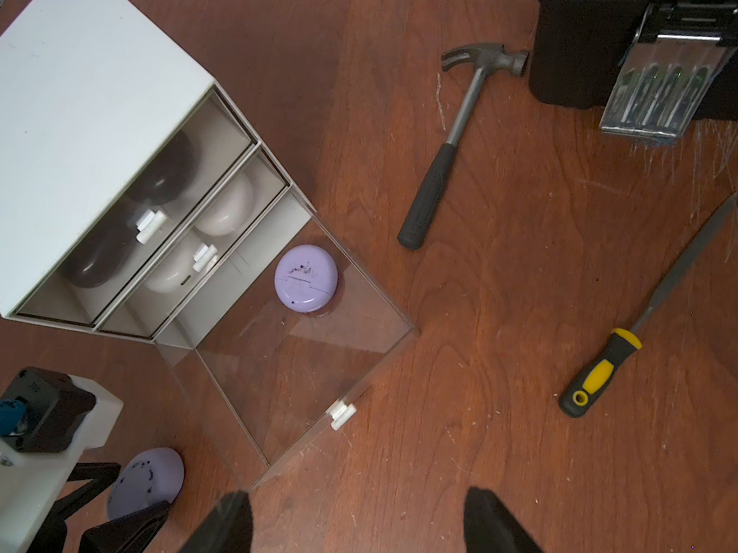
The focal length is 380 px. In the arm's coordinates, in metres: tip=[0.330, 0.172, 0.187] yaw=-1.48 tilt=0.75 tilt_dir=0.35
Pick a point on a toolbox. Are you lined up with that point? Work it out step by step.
Toolbox: at (715, 38)
Spot straight below the gripper: (421, 446)
Error right in the picture ≈ 0.160 m
Error up in the picture ≈ 0.194 m
Picture right, in the arm's axes = (cos(yaw), sin(yaw)) = (cos(-1.48), sin(-1.48)) = (0.091, -0.996)
Picture up, in the arm's axes = (-sin(yaw), cos(yaw)) = (0.996, 0.091)
Move = error right × picture right + error up × picture up = 0.160 × (0.091, -0.996) + 0.194 × (0.996, 0.091) = (0.208, -0.142) m
Target = tip + move = (0.330, 0.172) + (0.208, -0.142) = (0.538, 0.030) m
Distance to move = √(0.208² + (-0.142)²) = 0.252 m
Lined up (within 0.02 m)? 0.252 ≥ 0.02, so no
